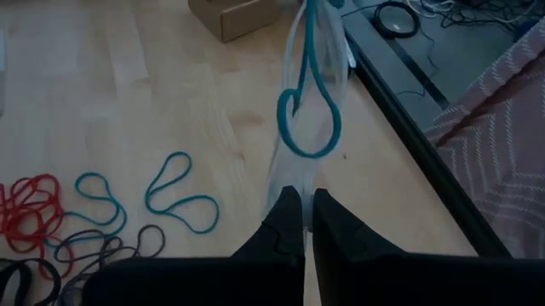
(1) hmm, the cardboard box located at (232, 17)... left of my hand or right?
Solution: Left.
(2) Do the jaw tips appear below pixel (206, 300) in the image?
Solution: No.
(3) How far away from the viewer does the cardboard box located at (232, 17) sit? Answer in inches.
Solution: 15.9 inches.
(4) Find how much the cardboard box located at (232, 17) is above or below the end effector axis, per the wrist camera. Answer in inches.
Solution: 4.0 inches up.
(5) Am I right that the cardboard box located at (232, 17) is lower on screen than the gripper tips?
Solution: No.
